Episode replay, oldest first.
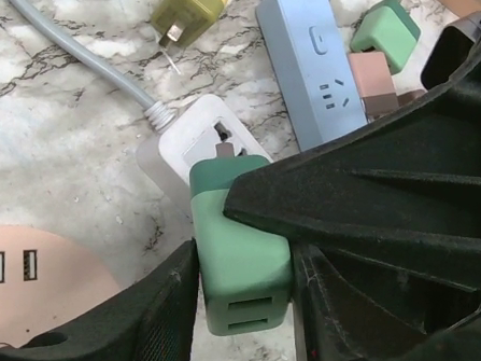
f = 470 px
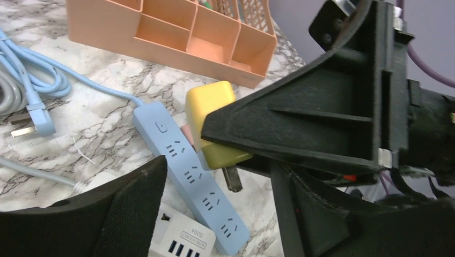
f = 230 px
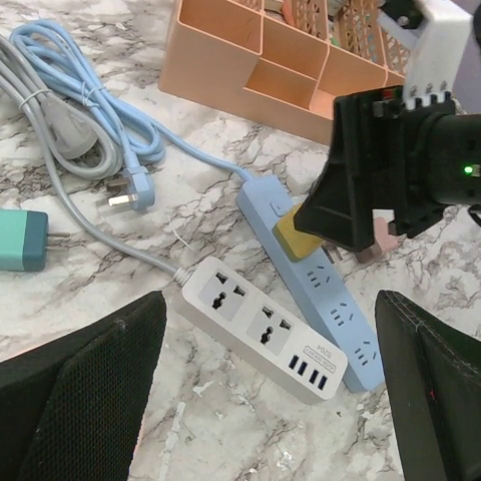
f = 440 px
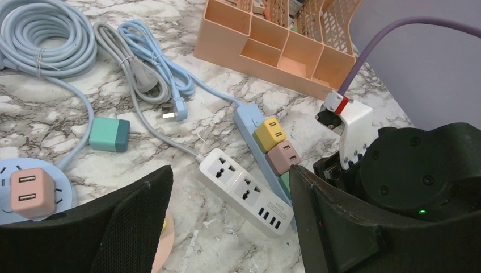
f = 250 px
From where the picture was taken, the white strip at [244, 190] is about 359 millimeters away.
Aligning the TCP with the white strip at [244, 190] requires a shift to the right.
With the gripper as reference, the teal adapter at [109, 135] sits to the left.
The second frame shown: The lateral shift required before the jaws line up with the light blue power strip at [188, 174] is 47 millimeters to the left.
